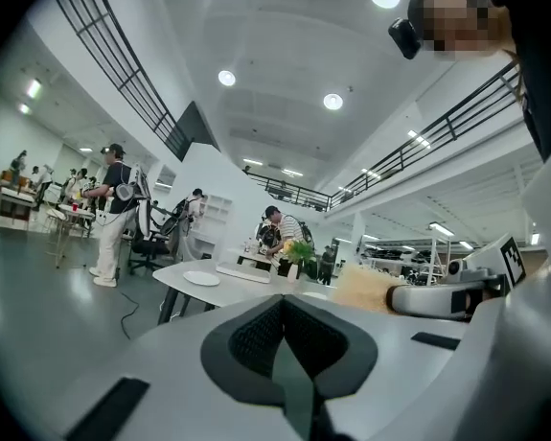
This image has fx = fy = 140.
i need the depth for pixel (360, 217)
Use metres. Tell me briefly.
From the viewpoint of this photo, pixel (360, 217) is 3.67 meters away.
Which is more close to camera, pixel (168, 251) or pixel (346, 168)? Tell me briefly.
Of pixel (168, 251) and pixel (346, 168), the camera is closer to pixel (168, 251).
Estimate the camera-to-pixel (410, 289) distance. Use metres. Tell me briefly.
The estimated depth of pixel (410, 289) from the camera is 0.09 meters.
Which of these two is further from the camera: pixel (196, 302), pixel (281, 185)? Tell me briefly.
Given pixel (196, 302) and pixel (281, 185), the farther one from the lens is pixel (281, 185).
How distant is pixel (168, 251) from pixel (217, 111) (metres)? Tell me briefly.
distance from pixel (217, 111) to pixel (168, 251) is roughly 5.47 meters
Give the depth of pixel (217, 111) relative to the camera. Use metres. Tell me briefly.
The depth of pixel (217, 111) is 4.71 meters.
